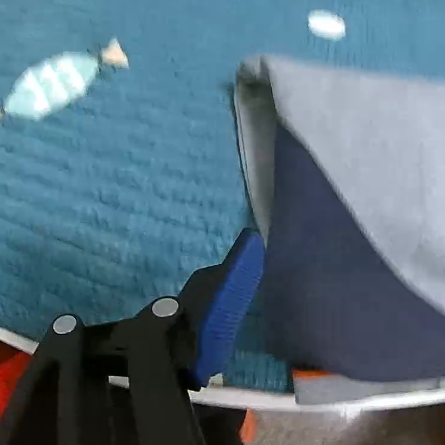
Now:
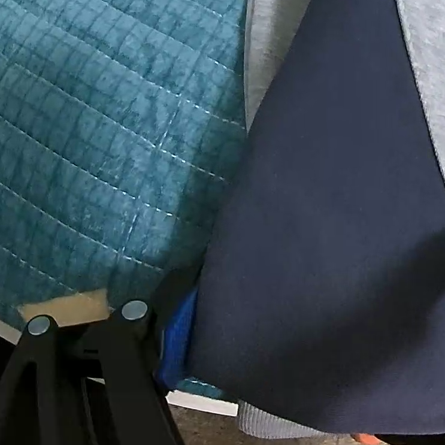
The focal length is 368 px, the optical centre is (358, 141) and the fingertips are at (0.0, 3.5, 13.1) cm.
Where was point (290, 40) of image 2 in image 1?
[272, 199]
